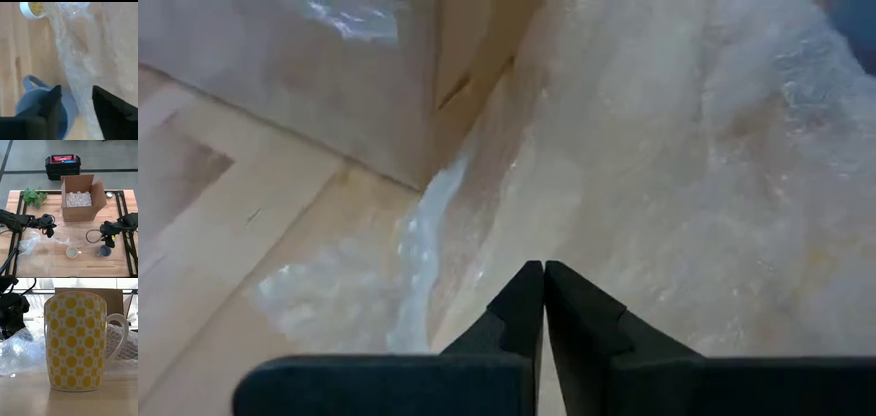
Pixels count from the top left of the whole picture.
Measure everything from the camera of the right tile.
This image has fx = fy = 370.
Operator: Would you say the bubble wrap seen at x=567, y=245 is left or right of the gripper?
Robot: right
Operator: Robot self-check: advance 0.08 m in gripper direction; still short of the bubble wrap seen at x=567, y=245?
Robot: yes
